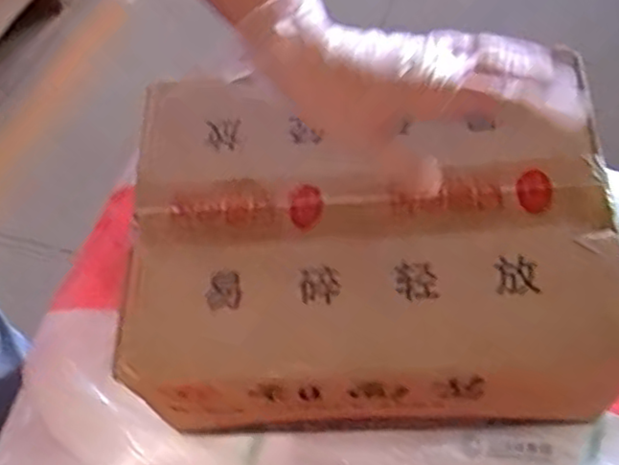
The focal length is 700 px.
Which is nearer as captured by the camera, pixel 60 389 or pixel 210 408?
pixel 210 408

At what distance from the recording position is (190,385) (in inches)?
17.52

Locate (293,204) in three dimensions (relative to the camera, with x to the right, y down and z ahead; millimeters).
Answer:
(-11, -19, 478)

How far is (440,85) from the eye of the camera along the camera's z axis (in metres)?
0.39

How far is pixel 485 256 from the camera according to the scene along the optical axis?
441mm

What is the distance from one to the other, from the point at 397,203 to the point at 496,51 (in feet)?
0.37

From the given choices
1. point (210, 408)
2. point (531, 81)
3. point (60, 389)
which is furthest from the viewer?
point (60, 389)

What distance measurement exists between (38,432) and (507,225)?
451 mm

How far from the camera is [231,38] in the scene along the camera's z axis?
150.1 cm

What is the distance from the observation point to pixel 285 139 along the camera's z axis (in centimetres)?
51.0

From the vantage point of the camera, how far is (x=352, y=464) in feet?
1.71

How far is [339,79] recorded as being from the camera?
0.39m

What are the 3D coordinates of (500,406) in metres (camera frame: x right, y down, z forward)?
(0.127, 0.115, 0.453)

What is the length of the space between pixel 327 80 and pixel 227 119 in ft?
0.48

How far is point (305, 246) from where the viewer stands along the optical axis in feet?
1.51

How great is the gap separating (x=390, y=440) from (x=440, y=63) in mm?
278

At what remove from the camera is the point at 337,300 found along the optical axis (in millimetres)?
444

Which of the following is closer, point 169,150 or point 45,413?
point 169,150

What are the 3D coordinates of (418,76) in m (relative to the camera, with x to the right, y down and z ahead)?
(0.061, -0.087, 0.393)

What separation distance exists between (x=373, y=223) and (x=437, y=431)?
171mm

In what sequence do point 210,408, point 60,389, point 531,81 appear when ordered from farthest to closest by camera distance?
1. point 60,389
2. point 210,408
3. point 531,81

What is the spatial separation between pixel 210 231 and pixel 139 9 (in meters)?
1.22

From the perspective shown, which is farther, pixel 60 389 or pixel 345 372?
pixel 60 389
